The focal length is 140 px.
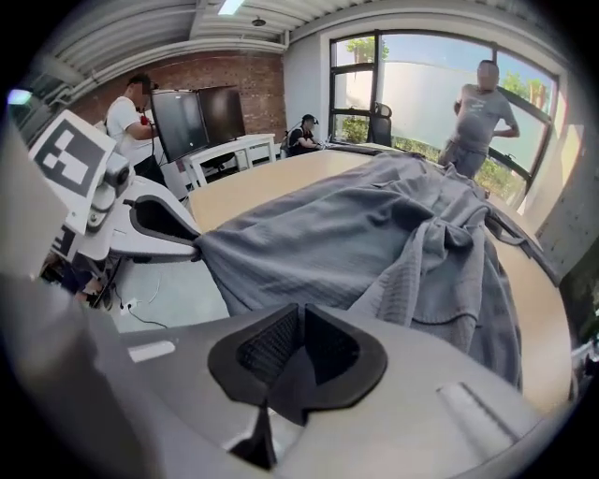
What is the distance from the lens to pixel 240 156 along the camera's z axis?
7.677 ft

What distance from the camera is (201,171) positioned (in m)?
0.853

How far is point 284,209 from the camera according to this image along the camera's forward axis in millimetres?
188

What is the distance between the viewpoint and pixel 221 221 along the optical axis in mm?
198

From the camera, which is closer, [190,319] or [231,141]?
[190,319]

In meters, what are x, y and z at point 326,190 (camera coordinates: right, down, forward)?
(0.035, -0.074, 0.215)

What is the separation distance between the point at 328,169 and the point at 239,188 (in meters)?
0.218

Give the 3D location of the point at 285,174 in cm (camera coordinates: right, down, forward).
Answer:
(-4.3, -15.1, 32.3)

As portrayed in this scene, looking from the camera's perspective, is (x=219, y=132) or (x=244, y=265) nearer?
(x=244, y=265)

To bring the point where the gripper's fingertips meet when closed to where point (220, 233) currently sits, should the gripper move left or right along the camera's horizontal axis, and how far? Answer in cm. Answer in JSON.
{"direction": "left", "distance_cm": 9.0}

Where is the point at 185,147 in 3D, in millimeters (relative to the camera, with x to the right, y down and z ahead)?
(-764, -581, 661)

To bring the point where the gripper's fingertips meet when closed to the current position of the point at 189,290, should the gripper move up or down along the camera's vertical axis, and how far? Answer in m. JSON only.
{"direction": "down", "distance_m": 0.392}

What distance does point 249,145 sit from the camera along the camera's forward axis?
1.053 meters

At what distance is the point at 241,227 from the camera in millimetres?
168

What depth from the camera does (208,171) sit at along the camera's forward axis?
6.904 feet

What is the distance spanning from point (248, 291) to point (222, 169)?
9.373 ft

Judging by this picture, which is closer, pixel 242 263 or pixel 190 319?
pixel 242 263

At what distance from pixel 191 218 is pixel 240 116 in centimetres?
132.2

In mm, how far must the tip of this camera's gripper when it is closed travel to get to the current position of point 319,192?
163

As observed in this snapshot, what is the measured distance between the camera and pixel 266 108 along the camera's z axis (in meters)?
2.338

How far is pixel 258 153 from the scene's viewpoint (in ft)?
9.242

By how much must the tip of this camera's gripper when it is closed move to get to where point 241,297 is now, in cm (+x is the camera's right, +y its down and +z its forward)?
(-5.3, 0.5, 1.8)

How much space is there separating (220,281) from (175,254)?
57 millimetres

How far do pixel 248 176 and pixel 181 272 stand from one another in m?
1.334

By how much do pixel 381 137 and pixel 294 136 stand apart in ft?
4.362

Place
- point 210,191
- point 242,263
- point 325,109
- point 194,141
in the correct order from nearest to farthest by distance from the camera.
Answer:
point 242,263
point 210,191
point 194,141
point 325,109

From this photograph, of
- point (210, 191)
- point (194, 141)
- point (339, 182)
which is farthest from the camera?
point (194, 141)
